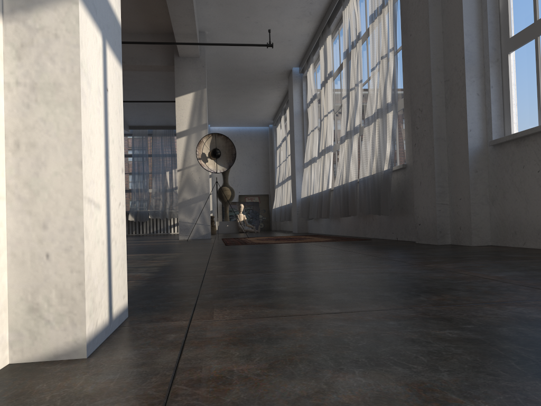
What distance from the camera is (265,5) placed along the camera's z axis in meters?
7.96

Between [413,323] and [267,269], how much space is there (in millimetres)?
1435

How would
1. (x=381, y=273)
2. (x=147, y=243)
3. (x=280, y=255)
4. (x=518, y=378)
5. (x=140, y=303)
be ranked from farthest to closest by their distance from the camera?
(x=147, y=243), (x=280, y=255), (x=381, y=273), (x=140, y=303), (x=518, y=378)

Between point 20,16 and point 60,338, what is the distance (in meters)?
0.61

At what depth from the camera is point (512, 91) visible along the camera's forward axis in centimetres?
381

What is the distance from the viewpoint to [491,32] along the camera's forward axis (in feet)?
12.8

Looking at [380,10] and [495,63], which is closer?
[495,63]

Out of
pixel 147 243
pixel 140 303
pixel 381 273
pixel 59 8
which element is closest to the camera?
pixel 59 8

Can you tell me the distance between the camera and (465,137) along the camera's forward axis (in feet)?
13.1

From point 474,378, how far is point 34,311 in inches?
30.3

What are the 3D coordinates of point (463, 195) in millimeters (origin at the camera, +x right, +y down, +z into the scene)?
(1493, -154, 4035)

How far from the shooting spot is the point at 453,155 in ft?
13.7

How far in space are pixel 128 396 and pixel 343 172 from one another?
670 cm

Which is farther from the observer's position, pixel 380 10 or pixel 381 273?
pixel 380 10

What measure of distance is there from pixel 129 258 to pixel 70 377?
310cm

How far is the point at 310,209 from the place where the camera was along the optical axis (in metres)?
9.87

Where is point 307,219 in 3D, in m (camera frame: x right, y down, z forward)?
(0.37, 0.13, 10.12)

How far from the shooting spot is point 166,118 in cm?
1606

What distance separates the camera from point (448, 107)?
14.0 ft

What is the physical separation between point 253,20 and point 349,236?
4332 millimetres

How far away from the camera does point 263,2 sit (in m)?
7.87

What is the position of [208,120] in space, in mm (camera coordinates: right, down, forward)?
(-2897, -3279, 16508)

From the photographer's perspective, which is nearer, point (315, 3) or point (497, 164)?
point (497, 164)
